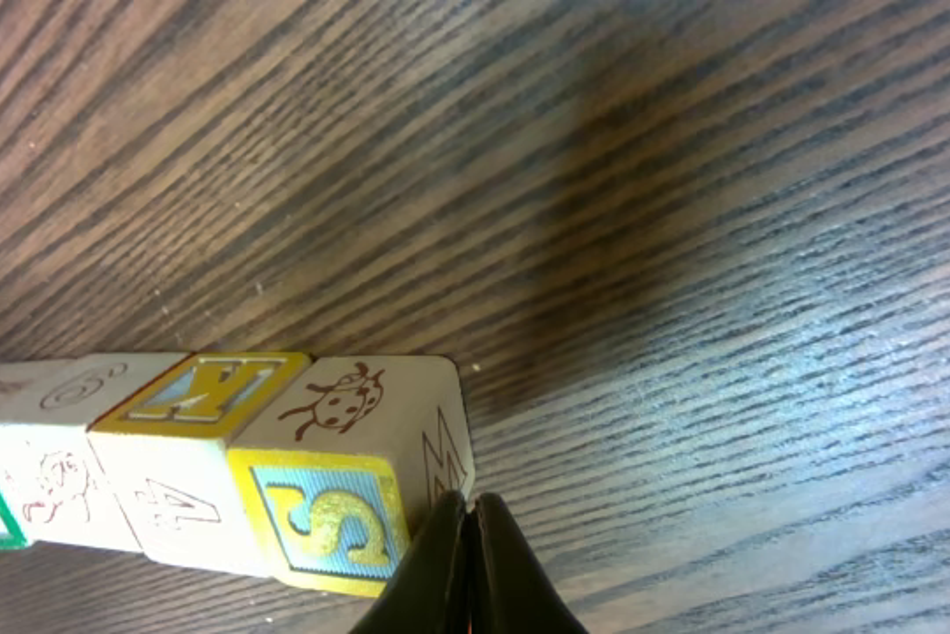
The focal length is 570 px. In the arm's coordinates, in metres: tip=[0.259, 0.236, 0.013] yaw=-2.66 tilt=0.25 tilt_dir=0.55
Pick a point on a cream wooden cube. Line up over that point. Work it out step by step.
Cream wooden cube: pixel (27, 434)
Spot straight below the gripper: (492, 444)
Error right in the picture ≈ -0.081 m
Error up in the picture ≈ 0.006 m
Picture right, in the arm's axes = (cos(yaw), sin(yaw)) = (cos(-2.66), sin(-2.66)) = (-0.886, -0.463)
Picture up, in the arm's axes = (-sin(yaw), cos(yaw)) = (0.463, -0.886)
Move = error right × picture right + error up × picture up = -0.081 × (-0.886, -0.463) + 0.006 × (0.463, -0.886) = (0.075, 0.032) m
New position = tip + move = (0.259, 0.236) + (0.075, 0.032) = (0.334, 0.268) m
Distance to move = √(0.075² + 0.032²) = 0.082 m
Already lined up (within 0.02 m)? 0.082 ≥ 0.02, so no
